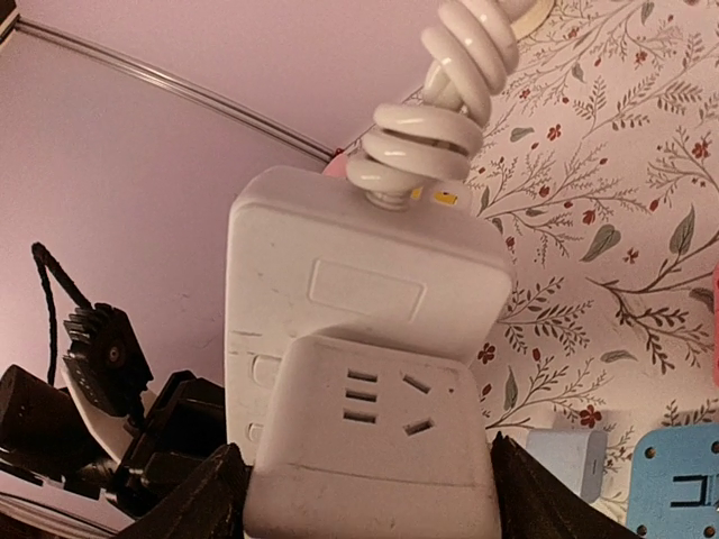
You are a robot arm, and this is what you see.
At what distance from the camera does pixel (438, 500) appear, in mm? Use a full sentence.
The range from the camera to pixel (438, 500) is 66 millimetres.
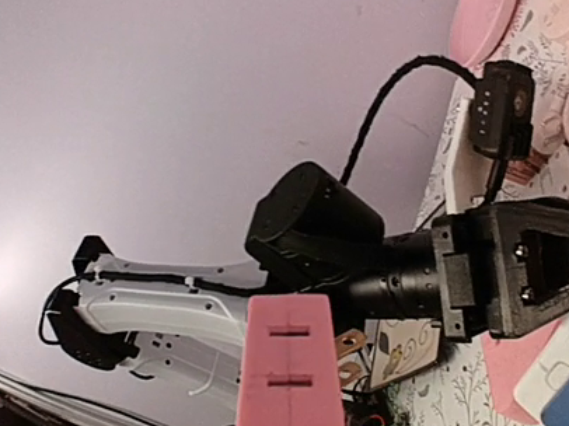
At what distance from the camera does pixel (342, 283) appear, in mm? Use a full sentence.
The range from the camera to pixel (342, 283) is 304 millimetres.
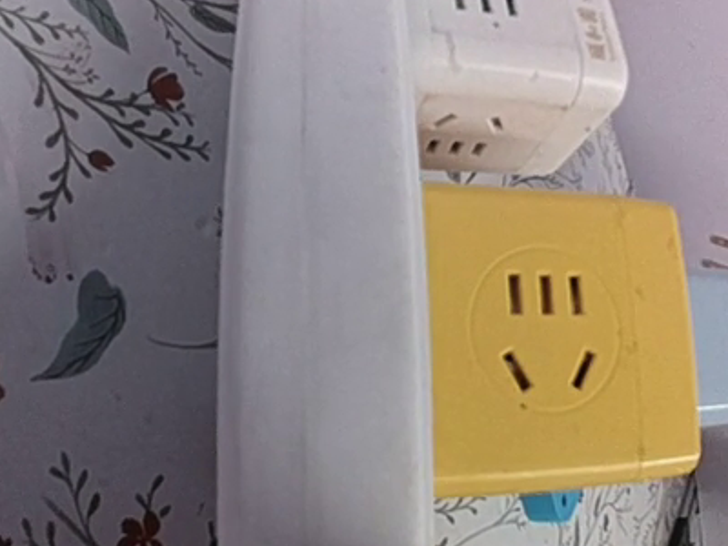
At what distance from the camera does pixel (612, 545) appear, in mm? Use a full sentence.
The range from the camera to pixel (612, 545) is 357 millimetres.
